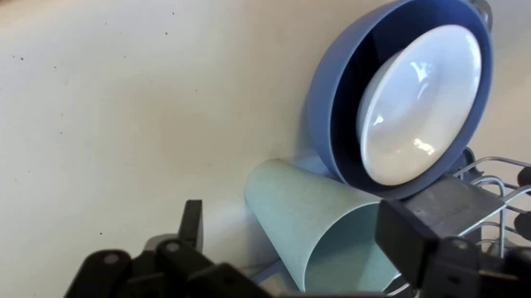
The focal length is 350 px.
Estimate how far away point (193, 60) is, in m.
0.268
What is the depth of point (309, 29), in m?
0.292
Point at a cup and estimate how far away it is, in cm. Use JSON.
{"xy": [290, 204], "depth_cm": 25.7}
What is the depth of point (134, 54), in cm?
25.1
